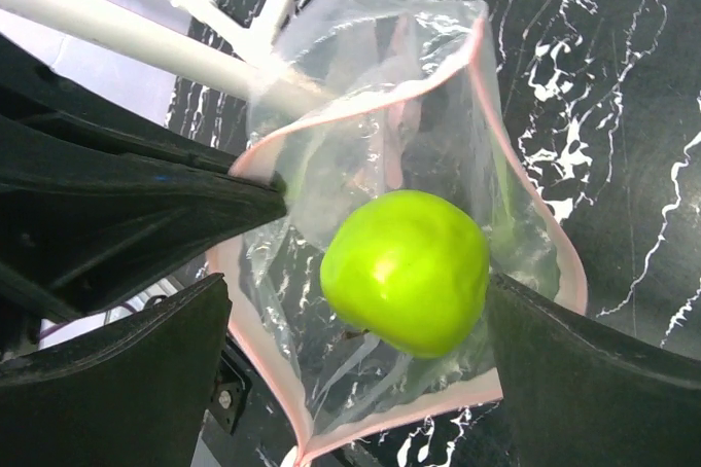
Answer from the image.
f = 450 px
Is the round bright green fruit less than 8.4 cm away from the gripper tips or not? Yes.
